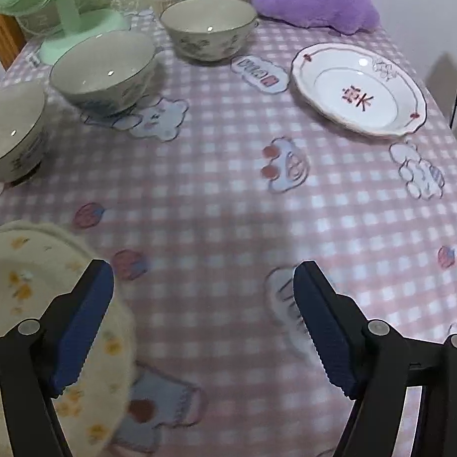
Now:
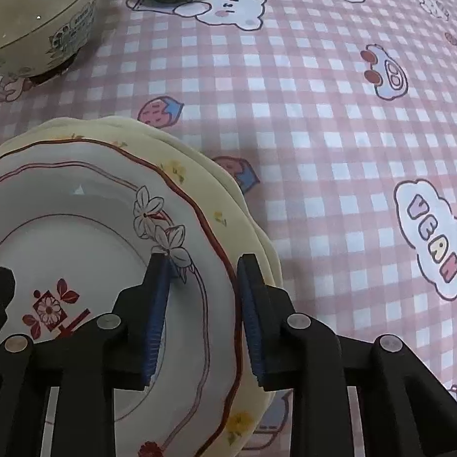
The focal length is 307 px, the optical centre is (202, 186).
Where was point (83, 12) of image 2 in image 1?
[33, 141]
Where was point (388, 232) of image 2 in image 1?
[254, 312]
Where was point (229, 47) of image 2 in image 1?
[146, 159]
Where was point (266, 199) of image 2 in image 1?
[152, 283]
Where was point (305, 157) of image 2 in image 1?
[187, 251]
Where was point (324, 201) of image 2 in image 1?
[198, 286]
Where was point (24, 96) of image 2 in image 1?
[5, 194]
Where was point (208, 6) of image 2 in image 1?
[139, 118]
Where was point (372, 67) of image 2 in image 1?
[271, 162]
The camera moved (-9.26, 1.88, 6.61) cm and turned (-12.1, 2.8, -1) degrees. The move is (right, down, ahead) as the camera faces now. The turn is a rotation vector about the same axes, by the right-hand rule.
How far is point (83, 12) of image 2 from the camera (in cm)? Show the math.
Match in image 1: (33, 141)
Lens distortion: too large to triangulate
Depth: about 17.1 cm
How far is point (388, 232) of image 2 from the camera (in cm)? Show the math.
Match in image 1: (254, 312)
Lens distortion: too large to triangulate
Depth: about 17.2 cm
